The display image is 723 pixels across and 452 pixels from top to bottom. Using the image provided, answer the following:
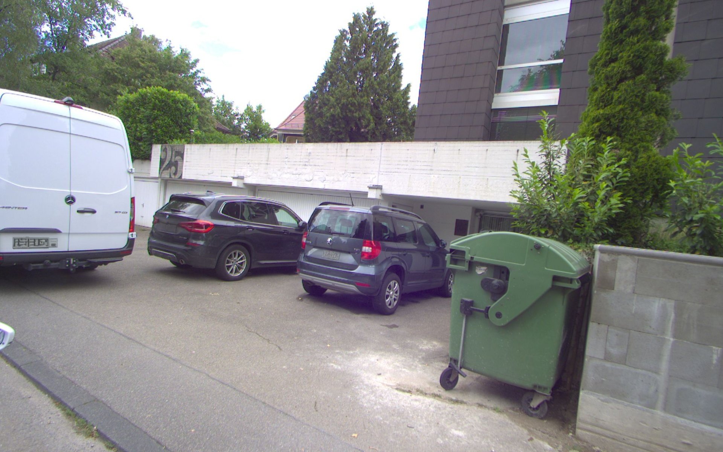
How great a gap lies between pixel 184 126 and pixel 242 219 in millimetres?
11054

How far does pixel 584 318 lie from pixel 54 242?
6.78 meters

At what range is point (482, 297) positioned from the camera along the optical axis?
3.19 m

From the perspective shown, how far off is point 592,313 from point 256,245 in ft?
19.7

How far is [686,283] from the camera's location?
8.23 feet

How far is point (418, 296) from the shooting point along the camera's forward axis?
311 inches

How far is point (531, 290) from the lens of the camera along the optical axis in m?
2.89

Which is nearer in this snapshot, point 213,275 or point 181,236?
point 181,236

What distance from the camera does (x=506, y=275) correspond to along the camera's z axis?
306cm

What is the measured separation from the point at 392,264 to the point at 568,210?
260cm

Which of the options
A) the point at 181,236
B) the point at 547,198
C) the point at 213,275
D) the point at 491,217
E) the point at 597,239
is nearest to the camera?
the point at 597,239

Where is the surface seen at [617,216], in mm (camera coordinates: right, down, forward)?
(2743, -202, 4004)

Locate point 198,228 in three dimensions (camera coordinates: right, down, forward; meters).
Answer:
(-2.97, -0.14, 6.72)

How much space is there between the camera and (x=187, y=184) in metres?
15.2

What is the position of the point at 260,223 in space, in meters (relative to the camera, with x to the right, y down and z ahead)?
(-2.20, -0.25, 7.93)

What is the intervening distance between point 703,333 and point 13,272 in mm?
8933

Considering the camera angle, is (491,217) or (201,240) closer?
(201,240)

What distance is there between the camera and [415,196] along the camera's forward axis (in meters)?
9.40

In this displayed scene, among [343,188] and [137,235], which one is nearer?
[137,235]

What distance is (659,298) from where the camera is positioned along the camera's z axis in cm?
259

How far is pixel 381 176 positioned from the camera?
990 centimetres

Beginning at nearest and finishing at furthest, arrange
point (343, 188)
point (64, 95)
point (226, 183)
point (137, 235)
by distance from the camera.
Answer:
1. point (137, 235)
2. point (343, 188)
3. point (226, 183)
4. point (64, 95)

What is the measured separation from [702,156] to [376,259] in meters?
3.85
